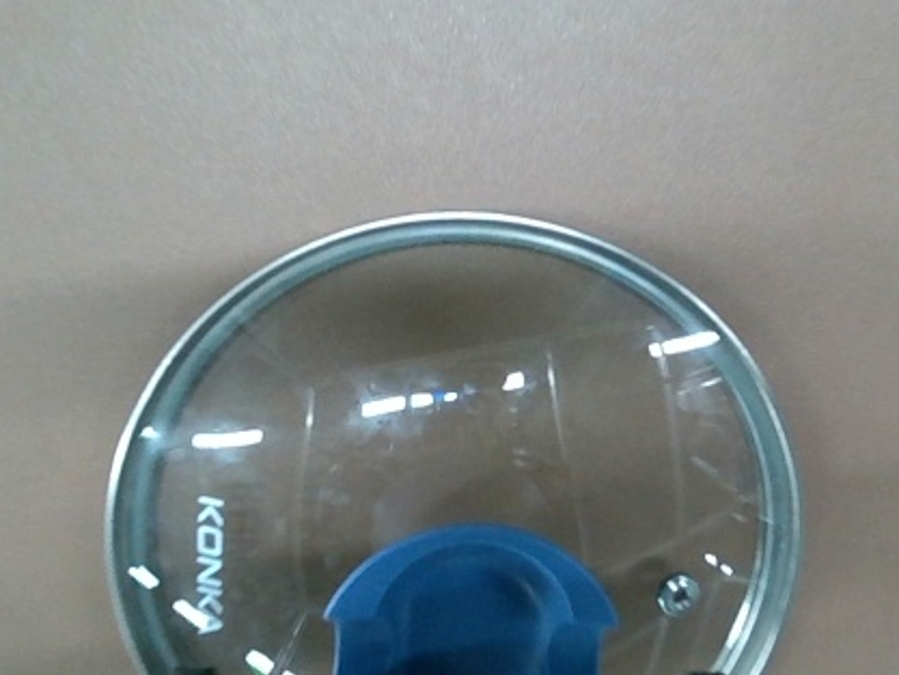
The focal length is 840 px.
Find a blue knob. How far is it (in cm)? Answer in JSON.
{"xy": [473, 658], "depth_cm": 18.9}
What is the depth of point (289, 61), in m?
0.18
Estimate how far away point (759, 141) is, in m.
0.20
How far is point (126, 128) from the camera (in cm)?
18.7
